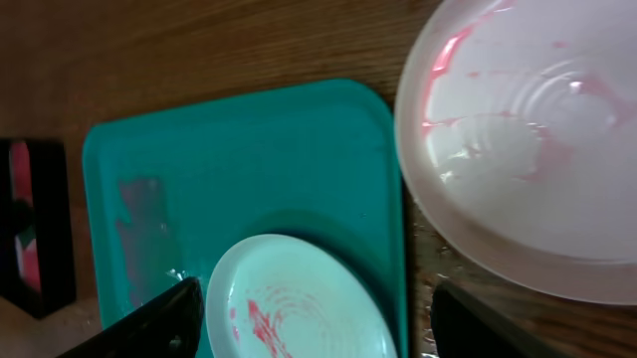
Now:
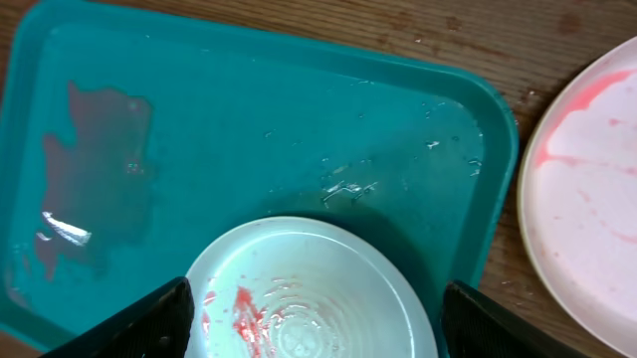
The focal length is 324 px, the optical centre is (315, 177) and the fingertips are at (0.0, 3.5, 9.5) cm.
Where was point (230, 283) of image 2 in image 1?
[241, 299]
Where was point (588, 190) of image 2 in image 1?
[474, 142]
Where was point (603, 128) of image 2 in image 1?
[466, 84]
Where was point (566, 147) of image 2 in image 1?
[443, 111]
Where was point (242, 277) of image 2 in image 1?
[247, 292]
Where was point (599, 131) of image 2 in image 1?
[464, 87]
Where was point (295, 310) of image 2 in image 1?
[288, 310]
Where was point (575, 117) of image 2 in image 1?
[441, 82]
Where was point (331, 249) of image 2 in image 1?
[296, 255]
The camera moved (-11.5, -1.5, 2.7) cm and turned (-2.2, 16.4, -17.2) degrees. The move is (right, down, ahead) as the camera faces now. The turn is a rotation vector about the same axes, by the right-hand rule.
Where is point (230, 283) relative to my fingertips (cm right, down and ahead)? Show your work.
In image 1: (241, 299)
Lens distortion: small
With the camera's turn undone = (241, 299) rotated by (2.2, -16.4, 17.2) degrees = (100, 255)
Shift in x = 100 - 230 = -130 px
Pixels from centre = 100 - 315 = -215 px
Depth = (focal length * move right - pixels from centre * move ahead) / shift = (324 * (-11.5) - (-215) * 2.7) / (-130) = (-3726 - (-580.5)) / (-130) = -3145.5 / (-130) = 24.2 cm
Right of the camera = (x - centre x) * depth / focal length = (230 - 315) * 24.2 / 324 = -6.3 cm
Down from the camera = (y - centre y) * depth / focal length = (283 - 177) * 24.2 / 324 = 7.9 cm
Offset = (right, down, depth) - fingertips = (-6.3, 7.9, 24.2) - (0.0, 3.5, 9.5) = (-6.3, 4.4, 14.7) cm
Between the fingers? no
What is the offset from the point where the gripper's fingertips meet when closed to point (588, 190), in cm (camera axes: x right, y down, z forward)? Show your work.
In image 1: (474, 142)
Lens distortion: small
With the camera's turn undone = (474, 142) rotated by (2.2, -16.4, 17.2) degrees = (377, 165)
Shift in x = 377 - 588 = -211 px
Pixels from centre = 377 - 315 = 62 px
Depth = (focal length * move right - pixels from centre * move ahead) / shift = (324 * (-11.5) - 62 * 2.7) / (-211) = (-3726 - 167.4) / (-211) = -3893.4 / (-211) = 18.5 cm
Right of the camera ~ 15.8 cm
Down from the camera ~ 0.7 cm
Offset = (right, down, depth) - fingertips = (15.8, 0.7, 18.5) - (0.0, 3.5, 9.5) = (15.8, -2.8, 9.0) cm
Between the fingers? no
